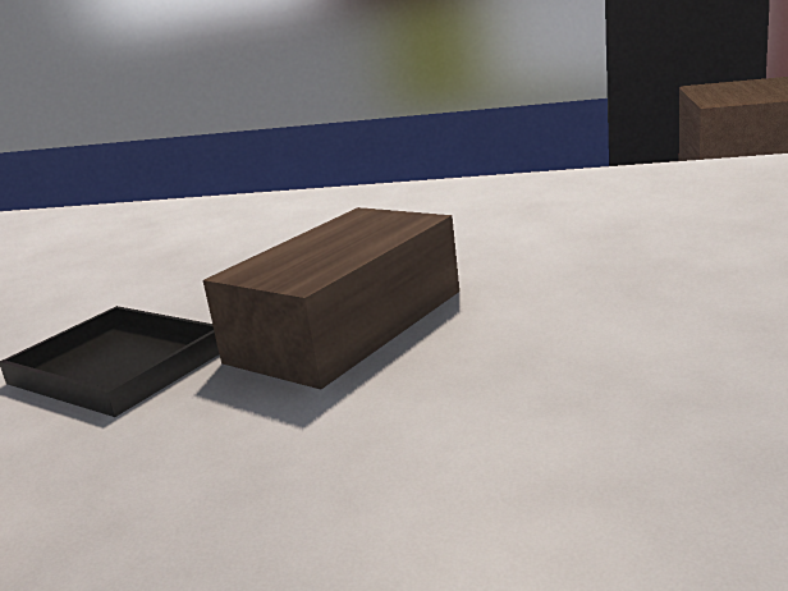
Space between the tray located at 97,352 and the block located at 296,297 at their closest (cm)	0.7
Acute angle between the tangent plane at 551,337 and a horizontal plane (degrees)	0
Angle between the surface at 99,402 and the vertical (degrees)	0
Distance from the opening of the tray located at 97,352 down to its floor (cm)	0.8
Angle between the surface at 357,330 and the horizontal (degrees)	90
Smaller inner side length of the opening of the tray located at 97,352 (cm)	5.3
